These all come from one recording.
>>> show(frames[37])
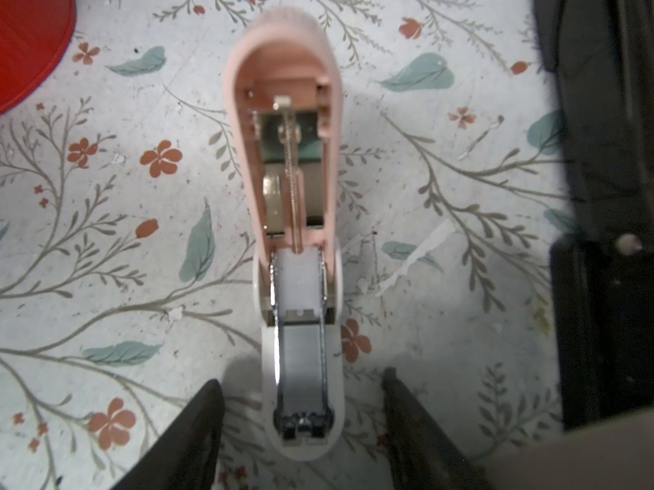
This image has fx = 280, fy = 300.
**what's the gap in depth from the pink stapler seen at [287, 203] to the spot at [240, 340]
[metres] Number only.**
0.025

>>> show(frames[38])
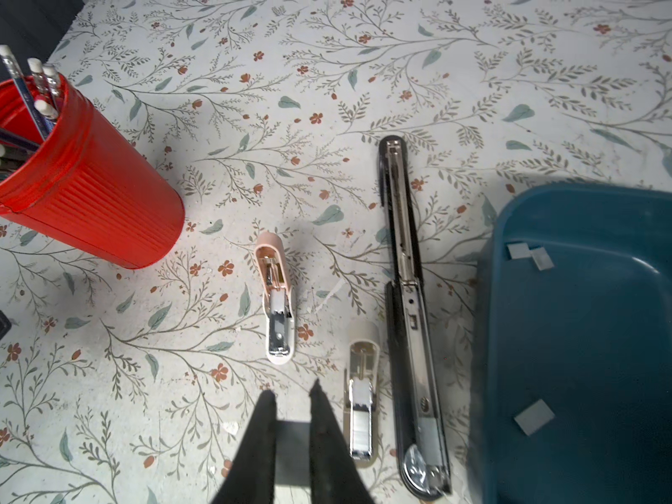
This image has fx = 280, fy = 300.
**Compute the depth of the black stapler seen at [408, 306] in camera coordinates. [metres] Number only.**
0.243

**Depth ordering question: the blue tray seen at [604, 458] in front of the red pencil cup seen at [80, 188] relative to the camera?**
No.

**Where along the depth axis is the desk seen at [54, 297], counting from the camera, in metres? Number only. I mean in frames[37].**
0.099

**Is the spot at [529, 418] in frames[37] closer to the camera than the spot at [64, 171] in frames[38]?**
Yes.

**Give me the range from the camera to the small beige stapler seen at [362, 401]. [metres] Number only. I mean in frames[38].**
0.225

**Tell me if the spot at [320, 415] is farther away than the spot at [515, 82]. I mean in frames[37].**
No.

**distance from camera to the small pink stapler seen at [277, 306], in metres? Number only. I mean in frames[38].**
0.253

